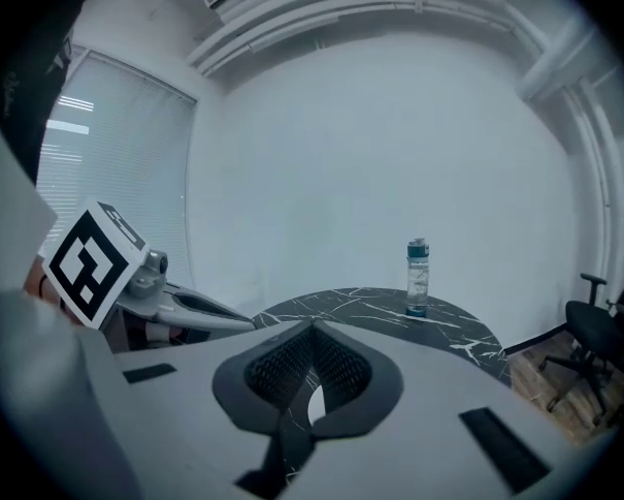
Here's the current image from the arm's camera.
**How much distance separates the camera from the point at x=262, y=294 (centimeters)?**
110.3 centimeters.

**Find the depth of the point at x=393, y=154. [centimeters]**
73.2 centimeters.

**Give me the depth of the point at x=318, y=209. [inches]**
35.9 inches.

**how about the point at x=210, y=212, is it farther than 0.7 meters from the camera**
Yes.

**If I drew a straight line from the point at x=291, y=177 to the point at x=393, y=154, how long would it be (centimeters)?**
63.5 centimeters.

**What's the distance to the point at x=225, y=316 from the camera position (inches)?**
5.6 inches.

